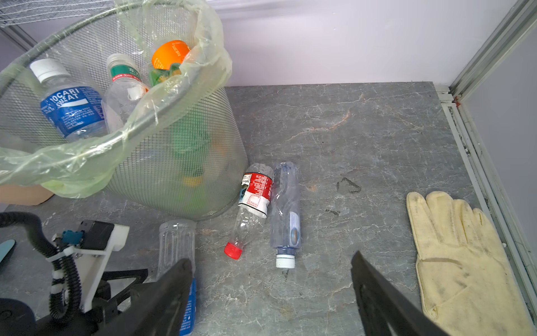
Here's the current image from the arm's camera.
Query: Toward the blue-labelled bottle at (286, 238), does the cream glove need to move up or down in the image?
1. down 2. up
Result: 2. up
Query: Which side of the image would the cream glove move toward on its way to the blue-labelled bottle, the left or the right?
1. right 2. left
Result: 2. left
Query: Would 63 millimeters of travel straight ahead put the fingertips short of the cream glove?
1. No 2. Yes
Result: 2. Yes
